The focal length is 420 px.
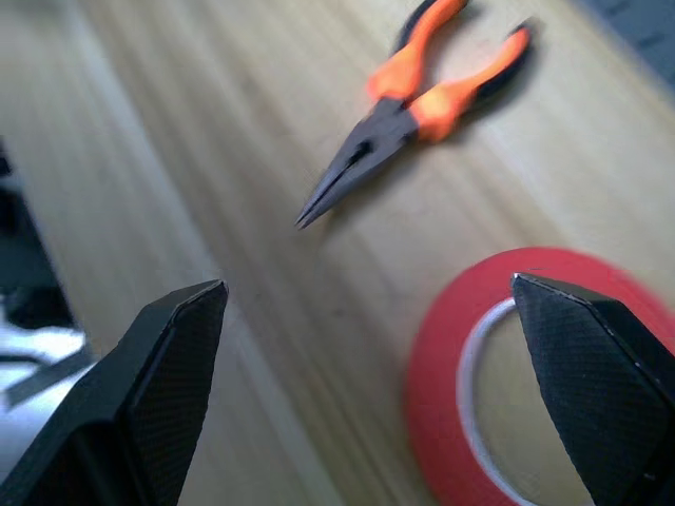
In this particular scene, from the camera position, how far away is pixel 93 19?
207 millimetres

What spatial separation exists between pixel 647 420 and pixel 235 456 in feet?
0.426

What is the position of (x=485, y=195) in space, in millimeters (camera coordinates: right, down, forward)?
(70, -25, 188)

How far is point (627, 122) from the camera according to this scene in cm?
20.6

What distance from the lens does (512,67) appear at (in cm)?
19.9

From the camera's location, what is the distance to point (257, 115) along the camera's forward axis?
195mm

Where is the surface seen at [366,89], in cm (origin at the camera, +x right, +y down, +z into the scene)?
(1.7, -7.9, 20.2)

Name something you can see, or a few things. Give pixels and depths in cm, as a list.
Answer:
- tape [506, 359]: 16.4 cm

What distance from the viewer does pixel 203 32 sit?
209mm

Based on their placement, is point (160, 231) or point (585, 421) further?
point (160, 231)

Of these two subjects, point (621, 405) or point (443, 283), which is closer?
point (621, 405)

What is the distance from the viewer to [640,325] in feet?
0.229

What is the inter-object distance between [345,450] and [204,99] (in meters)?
0.166

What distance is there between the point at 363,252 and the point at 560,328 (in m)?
0.100

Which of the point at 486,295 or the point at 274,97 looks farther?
the point at 274,97

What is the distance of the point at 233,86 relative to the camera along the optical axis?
19.9cm

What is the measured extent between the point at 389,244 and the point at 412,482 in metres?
0.092

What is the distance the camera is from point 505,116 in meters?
0.202
